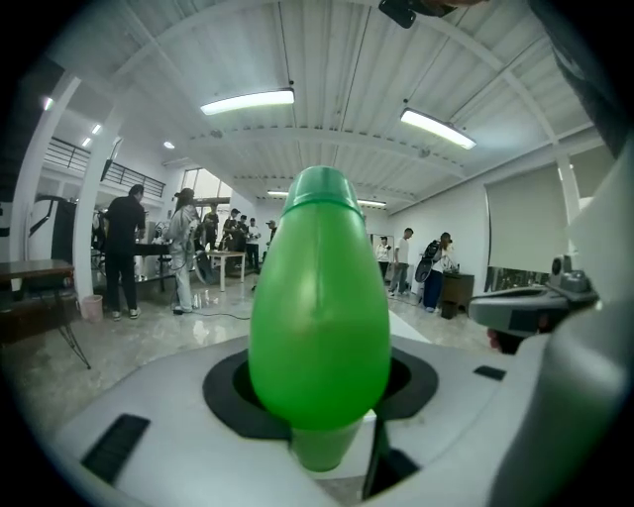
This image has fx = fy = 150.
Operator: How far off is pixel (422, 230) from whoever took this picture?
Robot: 13.0 feet
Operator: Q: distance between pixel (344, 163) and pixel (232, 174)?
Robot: 10.2 feet
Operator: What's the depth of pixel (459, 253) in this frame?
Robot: 8.9 feet
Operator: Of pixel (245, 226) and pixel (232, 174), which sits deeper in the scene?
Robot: Pixel (245, 226)
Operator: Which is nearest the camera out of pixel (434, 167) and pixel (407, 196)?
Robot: Pixel (434, 167)
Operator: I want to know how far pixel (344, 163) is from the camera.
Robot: 10.0 feet
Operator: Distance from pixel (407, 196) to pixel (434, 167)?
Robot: 5.1 feet
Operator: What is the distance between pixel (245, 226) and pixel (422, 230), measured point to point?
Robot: 18.1 feet
